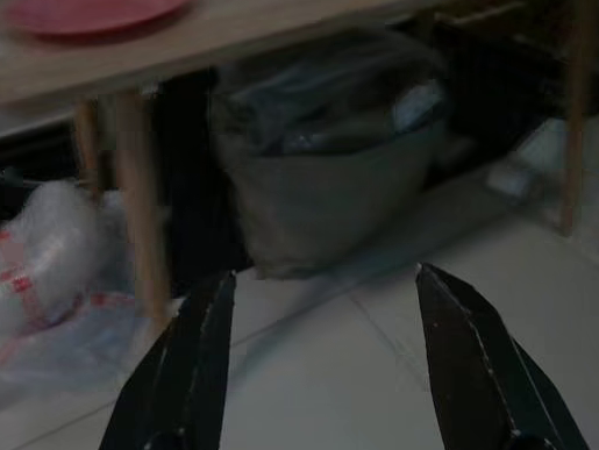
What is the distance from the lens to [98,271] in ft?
3.069

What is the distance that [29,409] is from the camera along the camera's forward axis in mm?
859

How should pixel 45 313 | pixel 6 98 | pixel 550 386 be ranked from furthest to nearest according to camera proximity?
pixel 45 313, pixel 6 98, pixel 550 386

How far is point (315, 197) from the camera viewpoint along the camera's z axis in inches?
35.41

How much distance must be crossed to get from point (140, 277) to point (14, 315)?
0.353 meters

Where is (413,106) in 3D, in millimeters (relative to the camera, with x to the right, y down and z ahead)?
(212, -222, 881)

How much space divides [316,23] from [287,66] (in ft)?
1.591

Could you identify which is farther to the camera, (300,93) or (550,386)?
(300,93)

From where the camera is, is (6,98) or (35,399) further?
(35,399)

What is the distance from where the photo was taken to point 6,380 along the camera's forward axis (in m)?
0.818

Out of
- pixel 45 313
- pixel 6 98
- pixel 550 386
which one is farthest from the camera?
pixel 45 313

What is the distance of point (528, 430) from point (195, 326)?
0.054m

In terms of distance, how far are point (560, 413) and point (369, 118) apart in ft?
2.693

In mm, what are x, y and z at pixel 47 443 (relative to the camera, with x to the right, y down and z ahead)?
(-444, 385, 819)

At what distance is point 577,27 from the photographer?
88.3 cm

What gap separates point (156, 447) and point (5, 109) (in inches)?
15.77

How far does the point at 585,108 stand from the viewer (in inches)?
37.76

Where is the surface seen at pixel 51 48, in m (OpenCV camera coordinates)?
(-0.239, -0.171, 0.446)

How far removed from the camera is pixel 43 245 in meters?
0.867

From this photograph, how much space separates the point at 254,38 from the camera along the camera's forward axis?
0.456 m

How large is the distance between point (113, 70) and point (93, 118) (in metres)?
0.563

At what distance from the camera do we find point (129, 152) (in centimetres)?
52.2

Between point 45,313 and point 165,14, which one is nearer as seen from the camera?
point 165,14
